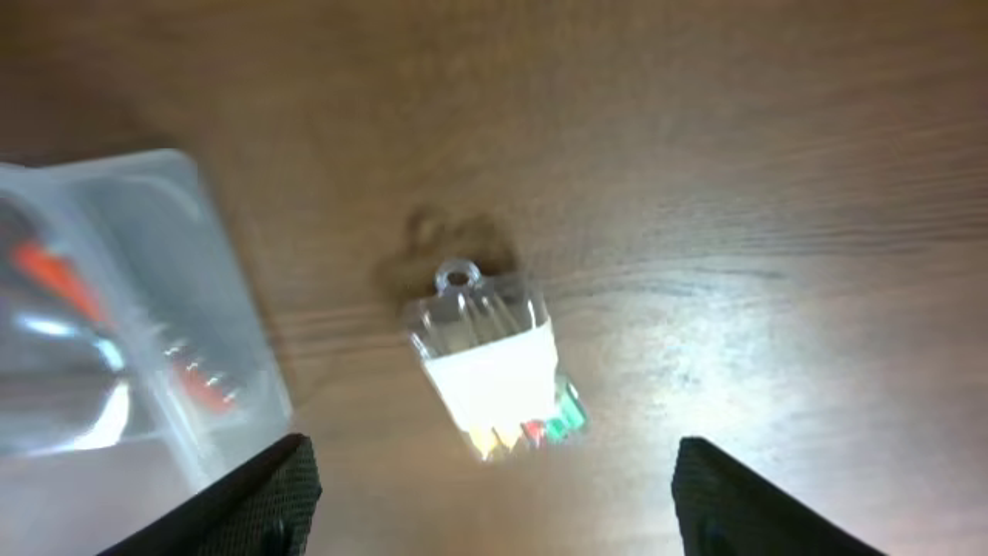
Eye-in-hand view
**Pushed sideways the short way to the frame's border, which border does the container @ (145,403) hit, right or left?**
Left.

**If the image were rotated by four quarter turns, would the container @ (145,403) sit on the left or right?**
Left.

